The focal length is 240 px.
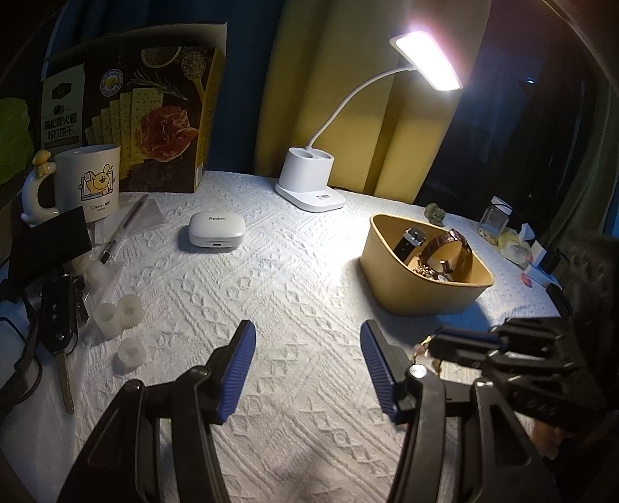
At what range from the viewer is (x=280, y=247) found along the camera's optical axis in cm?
25.8

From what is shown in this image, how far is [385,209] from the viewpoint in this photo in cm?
44.1

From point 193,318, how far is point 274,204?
0.721ft

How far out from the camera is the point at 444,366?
0.179 metres

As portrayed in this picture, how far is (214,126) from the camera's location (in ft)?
1.158

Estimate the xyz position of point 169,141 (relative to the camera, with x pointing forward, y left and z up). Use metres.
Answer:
(0.244, 0.180, 0.162)

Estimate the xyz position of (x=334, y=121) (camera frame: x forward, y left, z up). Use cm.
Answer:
(36.5, -5.0, 25.2)

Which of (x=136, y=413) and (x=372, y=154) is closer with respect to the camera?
(x=136, y=413)

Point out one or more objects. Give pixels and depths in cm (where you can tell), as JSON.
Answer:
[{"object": "cracker box", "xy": [154, 116], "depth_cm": 21.4}, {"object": "tan box", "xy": [418, 286], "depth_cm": 18.8}, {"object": "rabbit mug", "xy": [89, 182]}, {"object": "desk lamp", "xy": [309, 182], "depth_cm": 36.0}, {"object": "white earbud case", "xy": [216, 232], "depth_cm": 21.8}, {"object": "white quilted tablecloth", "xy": [270, 278], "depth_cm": 21.7}]

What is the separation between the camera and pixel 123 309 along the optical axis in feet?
0.438

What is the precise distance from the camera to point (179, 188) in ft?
0.963

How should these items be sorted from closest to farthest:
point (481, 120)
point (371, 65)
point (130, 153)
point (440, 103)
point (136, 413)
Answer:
point (136, 413), point (130, 153), point (371, 65), point (440, 103), point (481, 120)

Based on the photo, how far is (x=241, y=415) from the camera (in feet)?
0.388

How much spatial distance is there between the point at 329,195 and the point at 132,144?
1.049 ft

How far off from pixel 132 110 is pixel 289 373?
0.349m

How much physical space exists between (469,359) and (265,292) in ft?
0.550

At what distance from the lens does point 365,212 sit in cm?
39.8

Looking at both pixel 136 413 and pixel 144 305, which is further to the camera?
pixel 144 305
